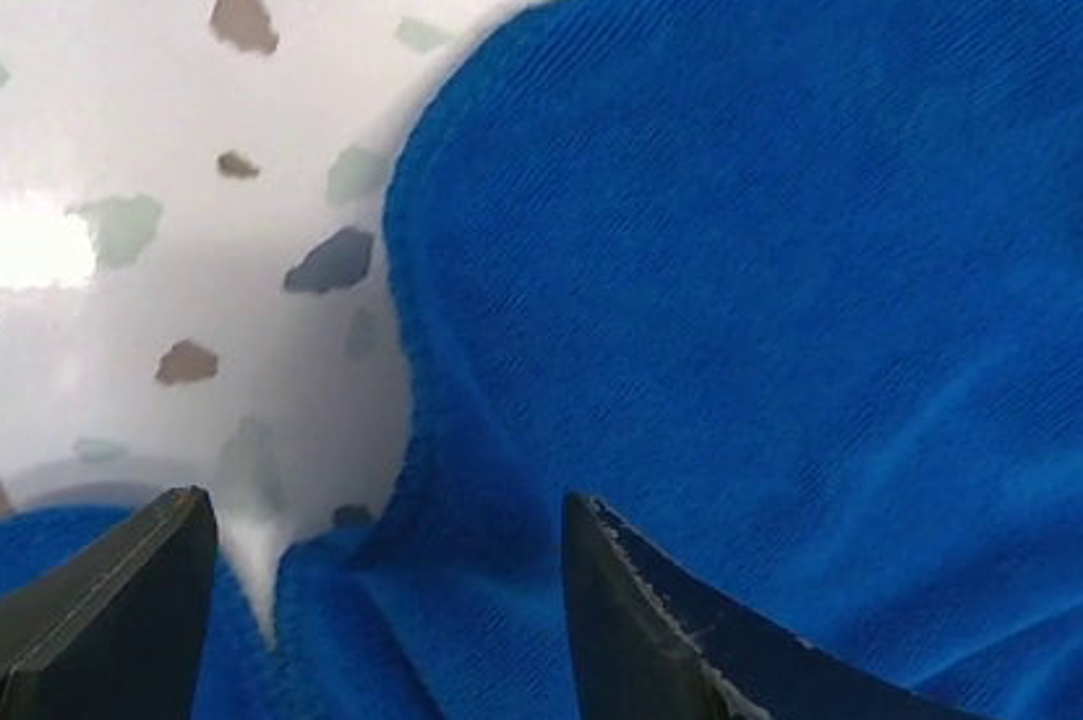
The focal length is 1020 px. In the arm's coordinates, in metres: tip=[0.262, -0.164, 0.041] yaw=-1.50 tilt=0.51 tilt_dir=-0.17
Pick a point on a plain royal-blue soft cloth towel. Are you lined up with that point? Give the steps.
Plain royal-blue soft cloth towel: pixel (825, 243)
Where the gripper would land: (366, 427)
Offset right in the picture ≈ 0.079 m
Offset up in the picture ≈ 0.031 m
Picture right, in the arm's axes = (cos(yaw), sin(yaw)) = (cos(-1.50), sin(-1.50)) = (0.071, -0.997)
Picture up, in the arm's axes = (-sin(yaw), cos(yaw)) = (0.997, 0.071)
Move = offset right · picture right + offset up · picture up = 0.079 · (0.071, -0.997) + 0.031 · (0.997, 0.071) = (0.037, -0.077) m
Target = tip + move = (0.262, -0.164) + (0.037, -0.077) = (0.299, -0.241) m
Length of the move = √(0.037² + (-0.077)²) = 0.085 m
Lined up (within 0.02 m)? 0.085 ≥ 0.02, so no
